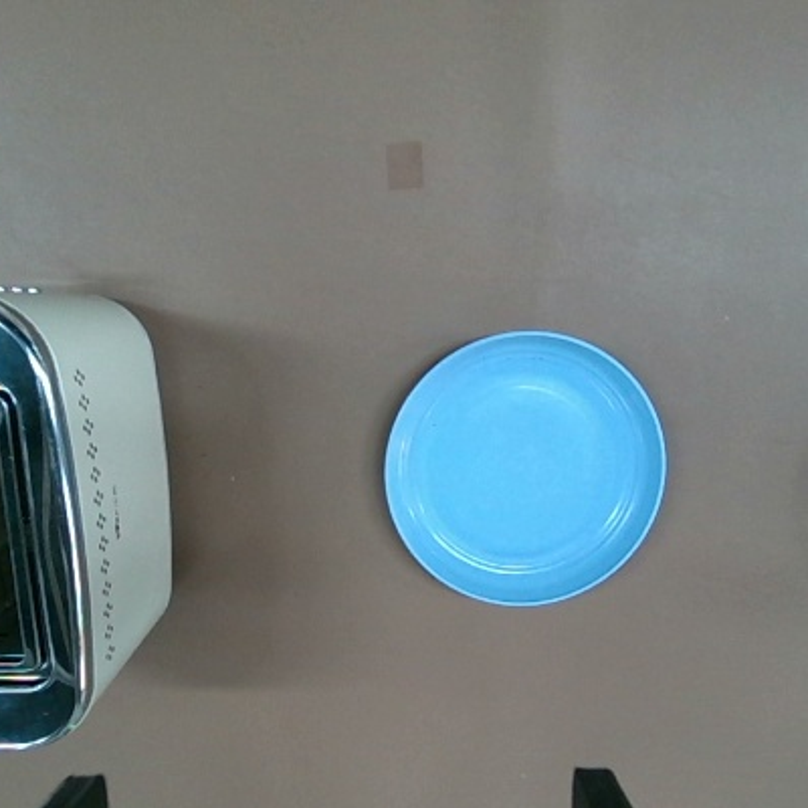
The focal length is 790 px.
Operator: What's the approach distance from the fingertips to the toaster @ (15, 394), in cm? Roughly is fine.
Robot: Around 23 centimeters forward.
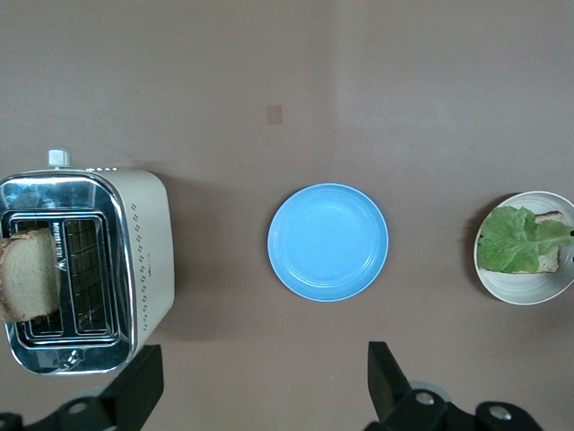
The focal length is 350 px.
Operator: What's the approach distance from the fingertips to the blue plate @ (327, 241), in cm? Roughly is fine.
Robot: Around 42 centimeters forward.
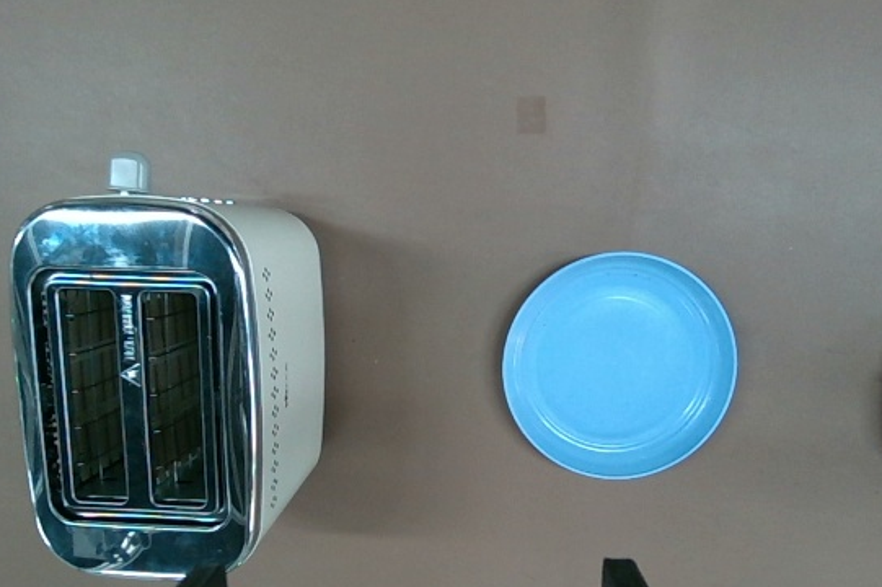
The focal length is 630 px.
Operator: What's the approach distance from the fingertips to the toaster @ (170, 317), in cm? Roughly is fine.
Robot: Around 24 centimeters forward.
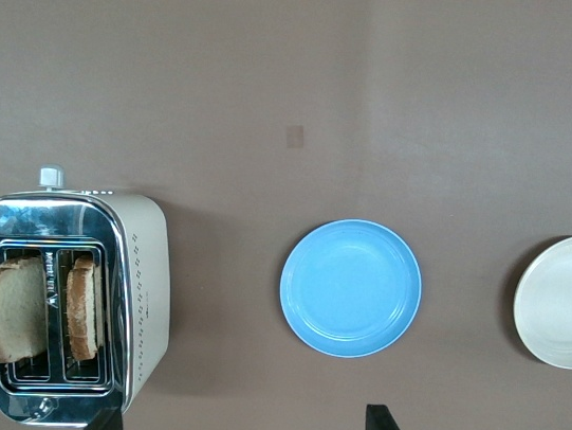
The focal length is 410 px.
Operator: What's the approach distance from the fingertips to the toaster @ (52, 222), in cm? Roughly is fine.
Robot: Around 24 centimeters forward.
